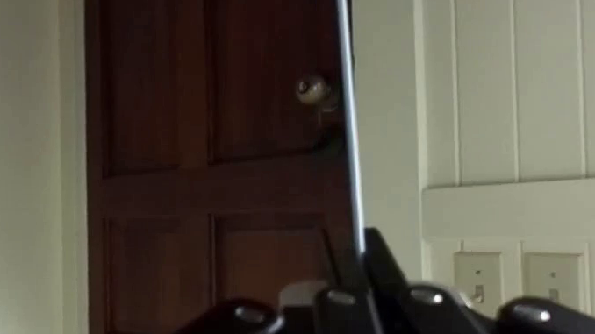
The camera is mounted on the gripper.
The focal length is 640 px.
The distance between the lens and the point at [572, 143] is 880 mm.
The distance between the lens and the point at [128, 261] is 1525 mm.
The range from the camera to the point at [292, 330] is 124 mm.
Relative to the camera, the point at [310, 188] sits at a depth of 1178 mm.
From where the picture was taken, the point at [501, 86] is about 941 mm away.
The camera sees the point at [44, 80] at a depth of 1648 mm.
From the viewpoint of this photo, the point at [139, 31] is 1529 mm away.
